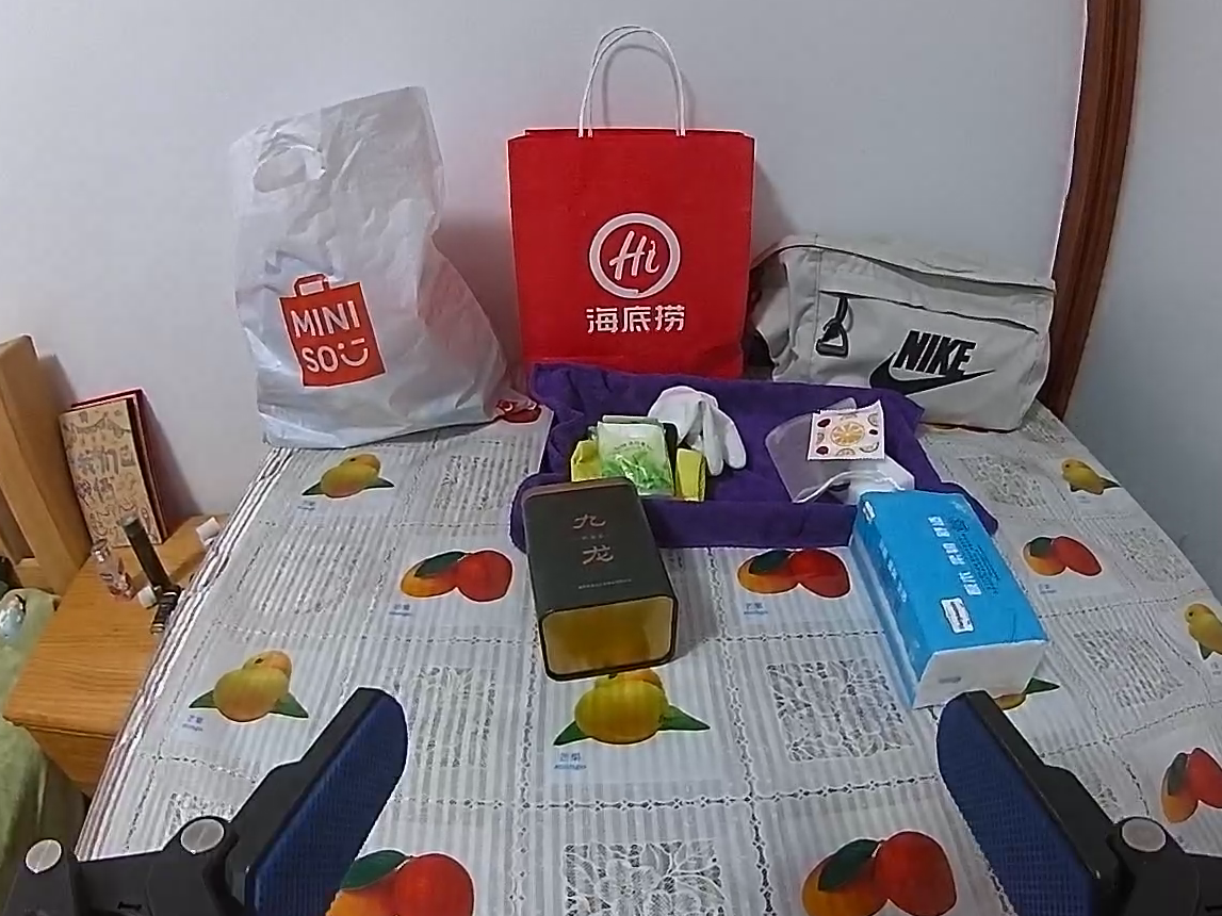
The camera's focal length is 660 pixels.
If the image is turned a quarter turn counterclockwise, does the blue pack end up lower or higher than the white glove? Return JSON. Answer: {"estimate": "higher"}
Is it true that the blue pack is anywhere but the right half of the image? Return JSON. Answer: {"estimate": "no"}
